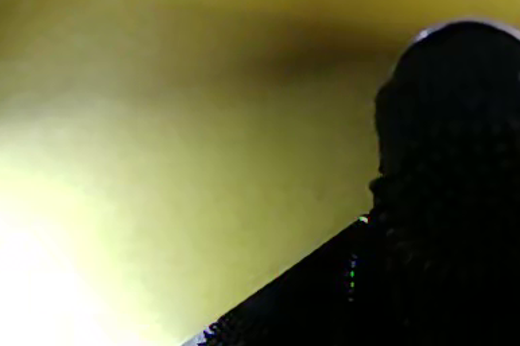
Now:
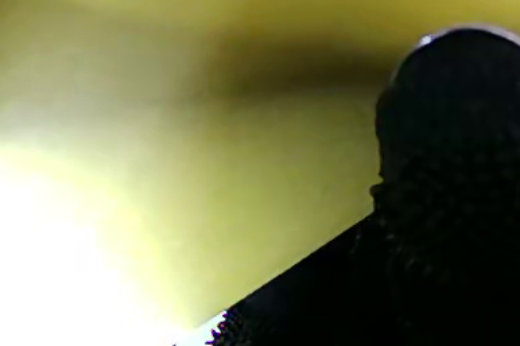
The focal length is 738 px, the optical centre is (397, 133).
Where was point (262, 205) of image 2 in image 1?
moved
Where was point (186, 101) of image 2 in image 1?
moved
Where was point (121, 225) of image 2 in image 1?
moved
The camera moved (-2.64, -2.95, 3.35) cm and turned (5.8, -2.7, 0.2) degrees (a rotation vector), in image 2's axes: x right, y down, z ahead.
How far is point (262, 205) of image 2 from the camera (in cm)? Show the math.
Same point in image 1: it moved, so can't triangulate
Depth ≈ 10.7 cm
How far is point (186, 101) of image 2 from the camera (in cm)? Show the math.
Same point in image 1: it moved, so can't triangulate
Depth ≈ 9.3 cm
